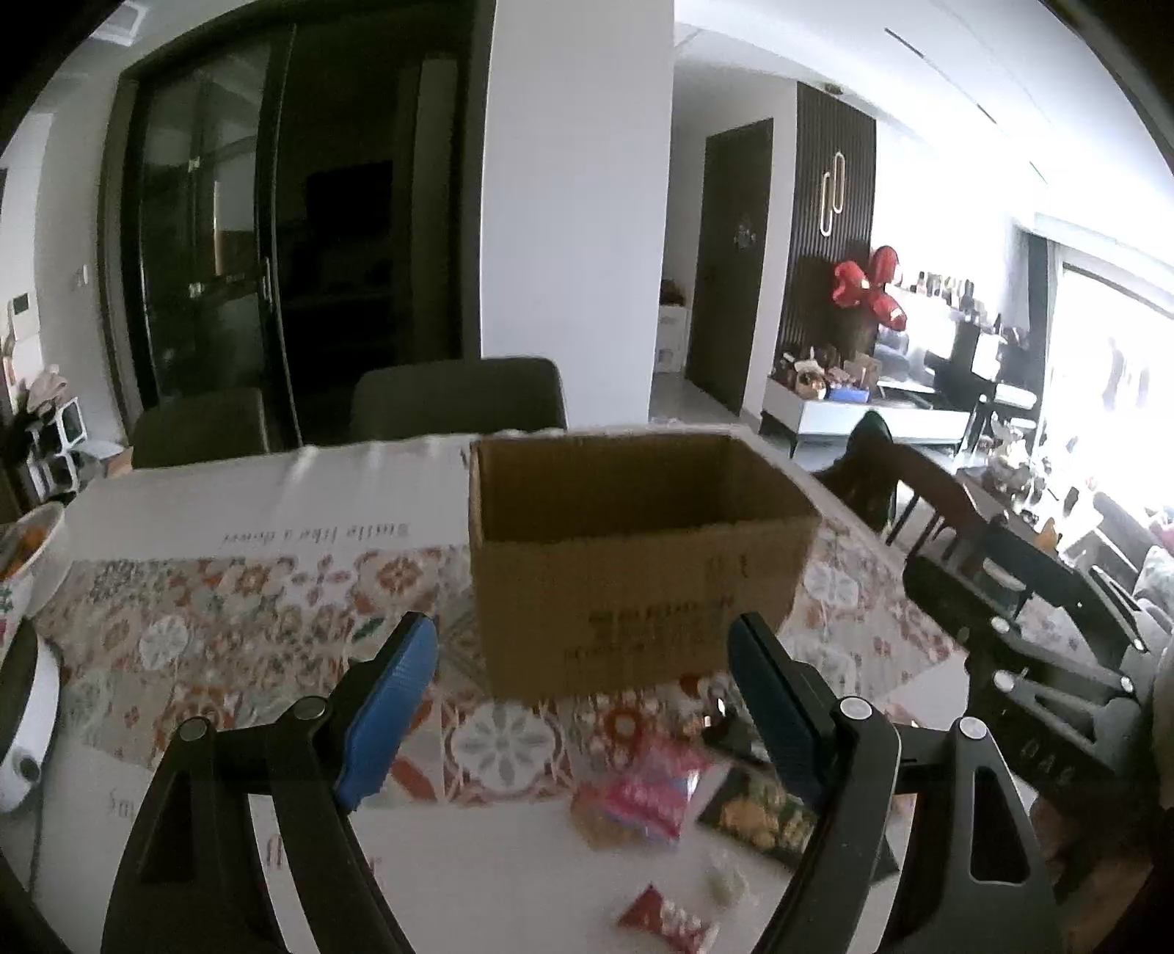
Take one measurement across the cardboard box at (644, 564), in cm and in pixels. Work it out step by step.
Physical size ≈ 20.3 cm
Edge pixels: (641, 434), (648, 684)
Size in pixels = sqrt((648 - 641)^2 + (684 - 434)^2) = 250 px
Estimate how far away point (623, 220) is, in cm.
124.6
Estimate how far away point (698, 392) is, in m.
3.372
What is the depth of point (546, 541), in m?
0.412
